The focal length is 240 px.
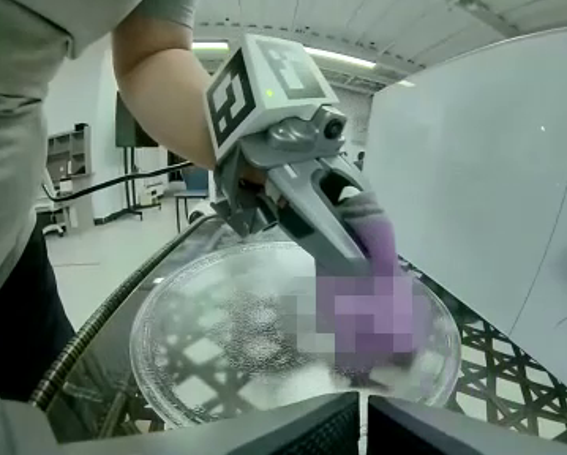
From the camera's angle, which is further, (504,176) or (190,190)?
(190,190)

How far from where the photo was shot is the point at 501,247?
129mm

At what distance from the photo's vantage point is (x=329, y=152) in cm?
20.4

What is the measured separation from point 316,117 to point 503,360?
0.844ft

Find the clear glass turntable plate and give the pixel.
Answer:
(236,330)

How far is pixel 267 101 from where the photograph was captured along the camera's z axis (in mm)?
145

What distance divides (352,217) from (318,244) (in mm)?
31

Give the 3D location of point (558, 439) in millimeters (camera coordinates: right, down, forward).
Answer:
(157, 125, 41)

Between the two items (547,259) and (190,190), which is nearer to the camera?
(547,259)

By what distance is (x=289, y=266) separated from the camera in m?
0.27

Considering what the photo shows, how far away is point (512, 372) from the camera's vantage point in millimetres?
106

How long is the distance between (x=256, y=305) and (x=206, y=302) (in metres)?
0.05

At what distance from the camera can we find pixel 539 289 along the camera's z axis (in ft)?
0.30

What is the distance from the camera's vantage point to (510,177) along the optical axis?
0.410ft

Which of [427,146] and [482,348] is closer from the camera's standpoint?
[482,348]

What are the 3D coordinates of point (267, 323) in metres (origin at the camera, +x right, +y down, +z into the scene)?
(-0.016, 0.076, 0.188)

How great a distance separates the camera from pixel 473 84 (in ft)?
0.54

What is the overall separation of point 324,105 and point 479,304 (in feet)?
0.69
